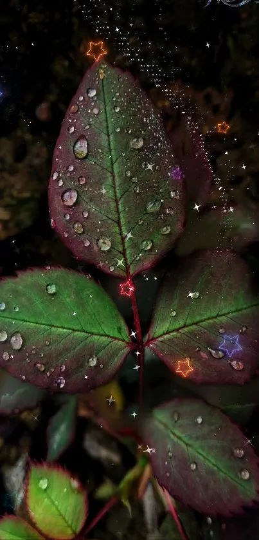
[INFO] the small green leaflet seen at [114, 176] tip-to-tip length: 5 cm
[INFO] width across the small green leaflet seen at [114, 176]: 3 cm
[INFO] the small green leaflet seen at [114, 176] camera range: 14 cm
